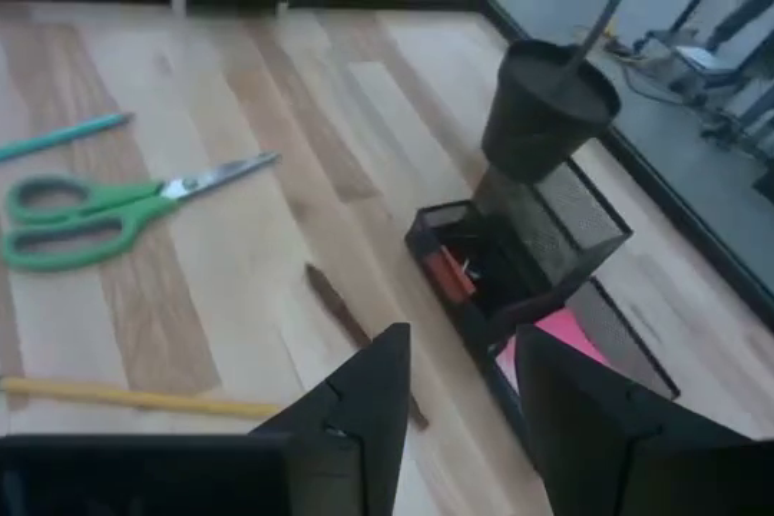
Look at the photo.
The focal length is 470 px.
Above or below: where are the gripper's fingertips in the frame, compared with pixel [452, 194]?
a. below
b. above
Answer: a
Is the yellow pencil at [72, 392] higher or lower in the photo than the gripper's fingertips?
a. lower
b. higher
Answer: a
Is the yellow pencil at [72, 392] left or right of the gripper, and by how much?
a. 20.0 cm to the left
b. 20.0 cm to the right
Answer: a
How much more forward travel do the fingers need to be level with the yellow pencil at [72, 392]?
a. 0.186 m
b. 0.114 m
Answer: b
